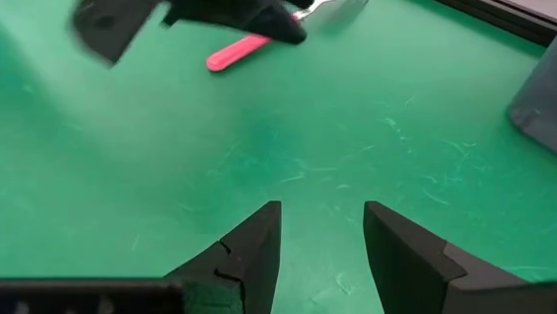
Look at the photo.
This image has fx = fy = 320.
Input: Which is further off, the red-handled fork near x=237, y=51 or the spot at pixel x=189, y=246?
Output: The more distant is the red-handled fork near x=237, y=51.
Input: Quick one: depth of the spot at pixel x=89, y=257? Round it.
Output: The camera is 21 centimetres from the spot at pixel x=89, y=257.
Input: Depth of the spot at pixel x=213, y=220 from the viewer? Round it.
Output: 22 centimetres from the camera.
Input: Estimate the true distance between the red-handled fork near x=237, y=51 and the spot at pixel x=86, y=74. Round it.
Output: About 14 centimetres, straight-line.
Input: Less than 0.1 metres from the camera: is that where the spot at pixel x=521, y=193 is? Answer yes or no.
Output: No.
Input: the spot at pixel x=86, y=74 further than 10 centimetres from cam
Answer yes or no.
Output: Yes.
